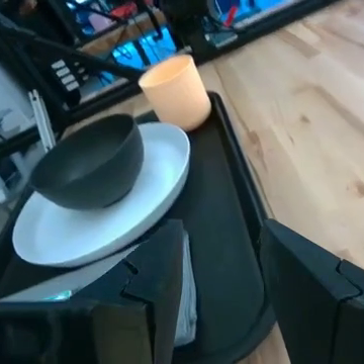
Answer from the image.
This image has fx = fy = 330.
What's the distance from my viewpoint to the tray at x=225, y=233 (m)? 0.321 metres.
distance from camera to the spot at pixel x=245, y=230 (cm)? 31.1 centimetres.
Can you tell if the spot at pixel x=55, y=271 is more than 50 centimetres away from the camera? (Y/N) N.
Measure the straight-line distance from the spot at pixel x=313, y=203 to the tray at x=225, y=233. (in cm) 8.9 centimetres.
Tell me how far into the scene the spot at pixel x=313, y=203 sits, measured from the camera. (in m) 0.302 metres.
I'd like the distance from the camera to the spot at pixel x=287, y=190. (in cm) 32.8 centimetres.
